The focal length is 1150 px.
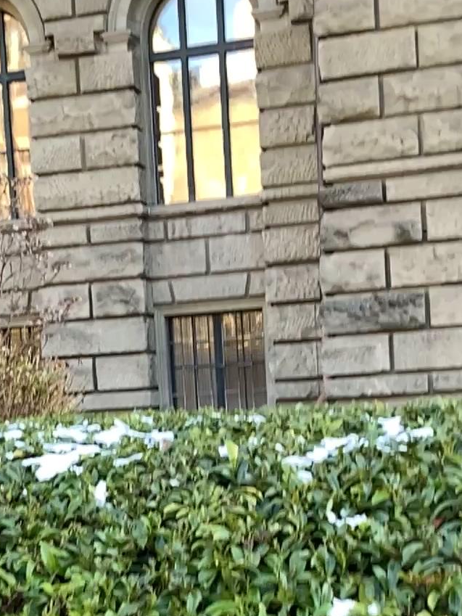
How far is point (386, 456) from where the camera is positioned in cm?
308

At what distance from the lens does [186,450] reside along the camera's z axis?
3300 mm

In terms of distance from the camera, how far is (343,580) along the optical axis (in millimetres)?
2568

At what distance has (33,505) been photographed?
296 centimetres

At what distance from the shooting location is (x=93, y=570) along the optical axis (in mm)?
2663

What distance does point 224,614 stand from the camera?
2481mm
